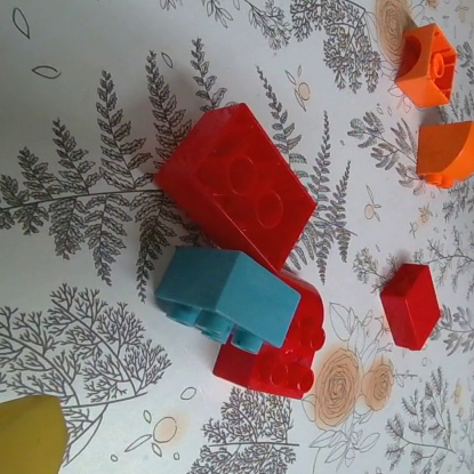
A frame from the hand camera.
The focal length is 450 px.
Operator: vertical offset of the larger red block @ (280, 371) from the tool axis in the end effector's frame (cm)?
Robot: down: 3.4 cm
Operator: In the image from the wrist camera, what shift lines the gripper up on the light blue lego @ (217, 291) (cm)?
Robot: left: 1.8 cm, then up: 0.7 cm
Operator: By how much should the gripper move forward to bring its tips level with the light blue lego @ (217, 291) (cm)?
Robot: about 3.8 cm
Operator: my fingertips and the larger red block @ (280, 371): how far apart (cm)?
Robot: about 6.1 cm
